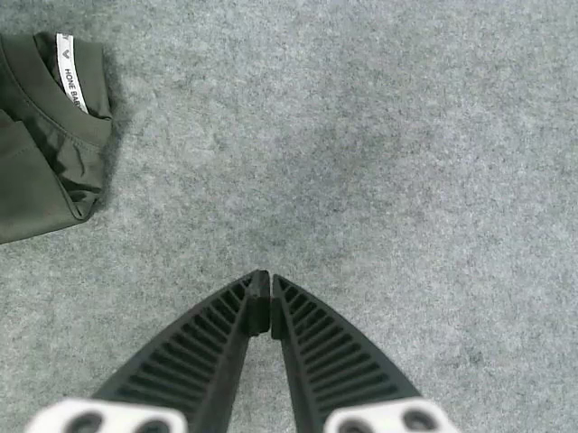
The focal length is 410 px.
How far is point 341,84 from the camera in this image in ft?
1.086

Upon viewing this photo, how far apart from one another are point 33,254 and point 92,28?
0.162 m

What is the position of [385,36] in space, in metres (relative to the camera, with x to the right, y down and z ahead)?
(0.073, -0.152, 0.343)

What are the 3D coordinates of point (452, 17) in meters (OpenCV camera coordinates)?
(0.135, -0.176, 0.360)

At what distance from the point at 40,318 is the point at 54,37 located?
18.4 centimetres

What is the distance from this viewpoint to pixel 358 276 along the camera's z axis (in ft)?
1.065

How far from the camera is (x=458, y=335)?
34.2 centimetres

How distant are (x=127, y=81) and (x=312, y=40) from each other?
14.5 centimetres

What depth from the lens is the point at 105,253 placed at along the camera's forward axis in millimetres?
280

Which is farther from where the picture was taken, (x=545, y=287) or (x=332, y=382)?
(x=545, y=287)

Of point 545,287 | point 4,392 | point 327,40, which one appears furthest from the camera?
point 545,287

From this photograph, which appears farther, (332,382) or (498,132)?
(498,132)

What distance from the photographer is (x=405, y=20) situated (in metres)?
0.349

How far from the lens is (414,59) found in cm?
34.9

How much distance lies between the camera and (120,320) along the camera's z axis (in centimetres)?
28.0

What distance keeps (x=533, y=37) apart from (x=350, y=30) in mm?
181

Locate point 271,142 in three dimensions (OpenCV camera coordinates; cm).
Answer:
(-2.1, -5.8, 31.4)

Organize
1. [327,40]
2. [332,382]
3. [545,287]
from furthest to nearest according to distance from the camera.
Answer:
1. [545,287]
2. [327,40]
3. [332,382]

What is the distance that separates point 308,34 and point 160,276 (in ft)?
0.719

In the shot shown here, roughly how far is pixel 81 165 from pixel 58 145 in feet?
0.069

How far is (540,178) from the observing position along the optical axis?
37.2cm

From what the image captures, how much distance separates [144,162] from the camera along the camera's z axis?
290mm
